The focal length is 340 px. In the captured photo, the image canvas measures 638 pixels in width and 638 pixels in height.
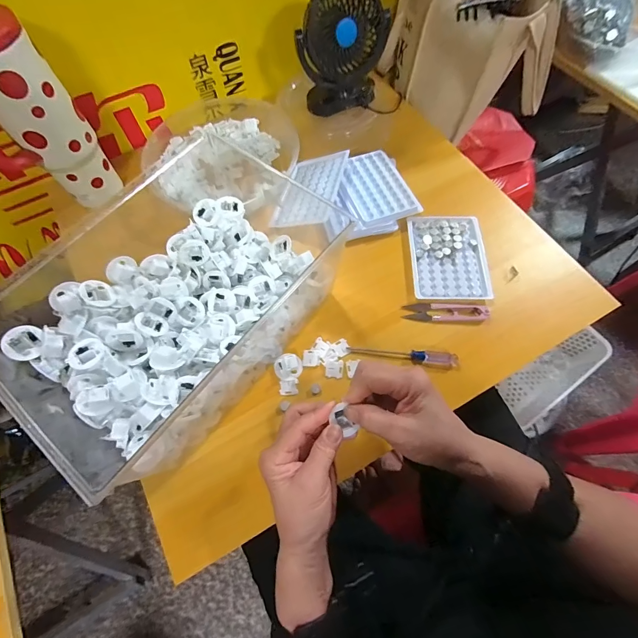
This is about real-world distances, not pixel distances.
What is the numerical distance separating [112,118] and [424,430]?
612mm

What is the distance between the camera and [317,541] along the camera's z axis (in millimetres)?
295

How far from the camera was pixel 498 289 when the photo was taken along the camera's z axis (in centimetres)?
44.1

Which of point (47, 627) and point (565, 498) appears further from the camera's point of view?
point (47, 627)

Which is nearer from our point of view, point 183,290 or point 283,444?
point 283,444

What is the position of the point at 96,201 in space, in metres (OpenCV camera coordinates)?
(-0.327, -0.173, 0.499)

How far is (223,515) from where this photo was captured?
0.34 metres

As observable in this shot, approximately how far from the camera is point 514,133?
657 mm

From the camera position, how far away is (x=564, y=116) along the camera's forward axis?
4.453 ft

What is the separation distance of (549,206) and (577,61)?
59.6 cm

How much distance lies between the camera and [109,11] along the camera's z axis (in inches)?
17.29

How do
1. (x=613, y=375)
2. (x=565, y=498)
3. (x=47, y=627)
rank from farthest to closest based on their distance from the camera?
(x=613, y=375), (x=47, y=627), (x=565, y=498)

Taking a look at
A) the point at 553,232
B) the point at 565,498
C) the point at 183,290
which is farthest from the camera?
the point at 553,232

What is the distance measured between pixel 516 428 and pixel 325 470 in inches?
12.95

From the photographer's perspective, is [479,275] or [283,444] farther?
[479,275]

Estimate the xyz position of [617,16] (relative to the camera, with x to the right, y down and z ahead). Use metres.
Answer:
(0.538, -0.545, 0.628)

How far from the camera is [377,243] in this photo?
473 mm

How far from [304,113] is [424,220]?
0.25 meters

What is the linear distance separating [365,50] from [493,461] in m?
0.54

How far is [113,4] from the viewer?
437 mm

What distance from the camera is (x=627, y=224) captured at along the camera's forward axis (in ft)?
3.54

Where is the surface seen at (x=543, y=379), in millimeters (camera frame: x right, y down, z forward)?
(542, 146, 827)

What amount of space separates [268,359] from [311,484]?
148 millimetres
